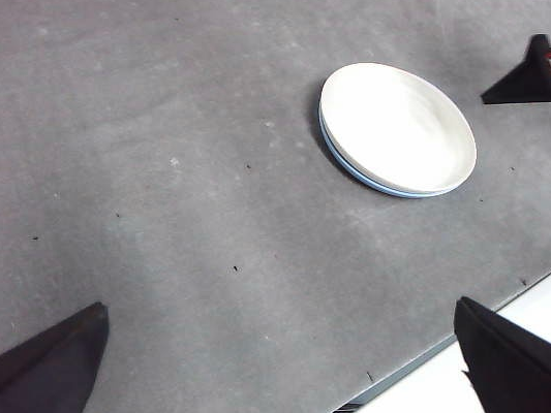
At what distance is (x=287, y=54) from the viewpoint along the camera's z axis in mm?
618

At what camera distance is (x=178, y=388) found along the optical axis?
38.9 cm

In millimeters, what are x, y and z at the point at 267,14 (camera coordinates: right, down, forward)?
(-11, -266, 648)

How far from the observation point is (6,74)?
0.507 m

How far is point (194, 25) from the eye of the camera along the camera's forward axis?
0.606 meters

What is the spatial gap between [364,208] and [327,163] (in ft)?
0.222

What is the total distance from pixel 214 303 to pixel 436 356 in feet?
0.717

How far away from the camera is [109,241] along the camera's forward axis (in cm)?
43.9

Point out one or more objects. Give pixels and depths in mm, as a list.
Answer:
- white plate (397,127): 584 mm
- blue plate (379,188): 521 mm

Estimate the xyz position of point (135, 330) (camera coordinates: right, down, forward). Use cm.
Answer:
(-11.9, 10.6, 40.4)

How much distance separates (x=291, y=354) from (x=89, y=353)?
33.0cm

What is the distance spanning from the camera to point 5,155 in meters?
0.460

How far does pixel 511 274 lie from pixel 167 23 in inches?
20.04

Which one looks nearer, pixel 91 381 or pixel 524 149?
pixel 91 381

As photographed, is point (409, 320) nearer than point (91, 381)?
No

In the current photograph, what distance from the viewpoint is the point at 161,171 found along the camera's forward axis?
487 mm

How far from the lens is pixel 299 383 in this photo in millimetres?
411

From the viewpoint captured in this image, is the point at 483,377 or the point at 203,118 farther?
the point at 203,118
